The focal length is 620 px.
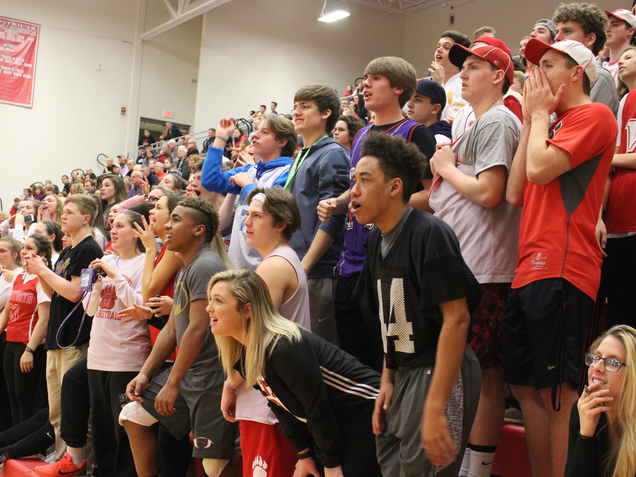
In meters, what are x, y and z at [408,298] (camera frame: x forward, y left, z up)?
(1.85, -0.27, -0.18)

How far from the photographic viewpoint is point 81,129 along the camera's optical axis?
16490 mm

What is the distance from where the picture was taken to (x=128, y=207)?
451 centimetres

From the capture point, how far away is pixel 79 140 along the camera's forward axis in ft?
54.1

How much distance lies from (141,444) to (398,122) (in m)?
1.99

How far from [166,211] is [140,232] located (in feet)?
0.66

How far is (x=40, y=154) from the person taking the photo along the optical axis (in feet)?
52.2

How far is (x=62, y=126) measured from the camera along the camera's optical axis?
53.1ft

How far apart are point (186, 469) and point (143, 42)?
16.3 m

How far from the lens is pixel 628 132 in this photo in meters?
2.52

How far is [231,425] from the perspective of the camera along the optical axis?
2749 mm

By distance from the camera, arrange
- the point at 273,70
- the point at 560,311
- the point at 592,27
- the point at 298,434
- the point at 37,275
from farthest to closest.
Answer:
1. the point at 273,70
2. the point at 37,275
3. the point at 592,27
4. the point at 298,434
5. the point at 560,311

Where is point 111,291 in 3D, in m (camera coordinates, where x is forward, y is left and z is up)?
(3.42, 1.16, -0.30)

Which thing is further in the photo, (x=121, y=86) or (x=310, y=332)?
(x=121, y=86)

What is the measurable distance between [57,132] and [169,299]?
1467cm

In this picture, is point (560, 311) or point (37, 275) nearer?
point (560, 311)

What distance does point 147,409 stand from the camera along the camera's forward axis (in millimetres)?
2936

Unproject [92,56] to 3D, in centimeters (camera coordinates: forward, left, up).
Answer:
(1649, 606, 490)

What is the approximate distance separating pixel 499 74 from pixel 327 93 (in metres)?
0.99

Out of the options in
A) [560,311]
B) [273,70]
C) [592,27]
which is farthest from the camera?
[273,70]

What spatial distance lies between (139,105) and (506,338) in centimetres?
1673

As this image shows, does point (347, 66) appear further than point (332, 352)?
Yes

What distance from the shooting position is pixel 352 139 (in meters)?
4.16
